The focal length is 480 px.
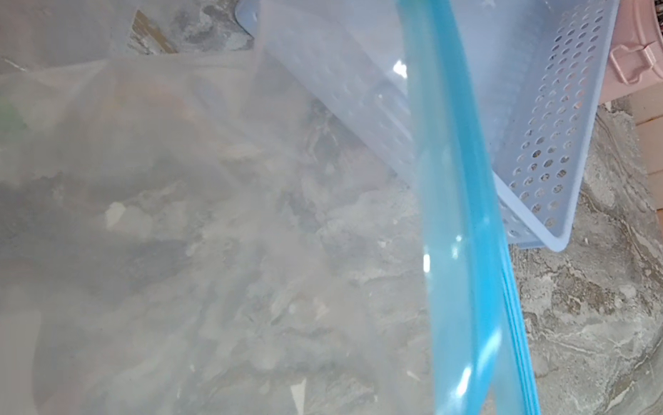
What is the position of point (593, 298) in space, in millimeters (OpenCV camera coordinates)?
(264, 87, 443)

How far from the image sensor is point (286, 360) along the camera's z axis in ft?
0.925

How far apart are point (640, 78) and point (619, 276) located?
200 mm

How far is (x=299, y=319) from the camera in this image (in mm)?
289

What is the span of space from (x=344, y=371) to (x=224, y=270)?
0.091m

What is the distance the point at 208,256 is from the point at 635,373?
0.450 metres

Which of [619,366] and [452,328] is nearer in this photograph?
[452,328]

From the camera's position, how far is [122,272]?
0.825 feet

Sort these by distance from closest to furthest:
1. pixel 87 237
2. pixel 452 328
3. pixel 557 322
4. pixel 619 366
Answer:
pixel 452 328 < pixel 87 237 < pixel 557 322 < pixel 619 366

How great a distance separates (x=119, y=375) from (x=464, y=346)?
201 millimetres

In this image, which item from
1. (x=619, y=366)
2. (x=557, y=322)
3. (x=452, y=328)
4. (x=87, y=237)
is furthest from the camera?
(x=619, y=366)

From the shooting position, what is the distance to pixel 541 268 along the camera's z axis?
1.339ft

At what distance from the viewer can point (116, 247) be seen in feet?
0.827

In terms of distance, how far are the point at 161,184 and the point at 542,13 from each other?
0.415 metres

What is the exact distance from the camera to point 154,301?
10.05 inches

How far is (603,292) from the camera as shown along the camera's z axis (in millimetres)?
455

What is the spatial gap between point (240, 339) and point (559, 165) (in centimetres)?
24.5

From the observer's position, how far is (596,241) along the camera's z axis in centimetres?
46.7

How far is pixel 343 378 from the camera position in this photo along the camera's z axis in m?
0.296

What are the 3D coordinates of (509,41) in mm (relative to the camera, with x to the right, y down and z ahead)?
(172, -151, 436)

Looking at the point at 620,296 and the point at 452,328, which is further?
the point at 620,296

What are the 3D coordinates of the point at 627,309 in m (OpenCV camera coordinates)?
(0.325, 0.107, 0.475)
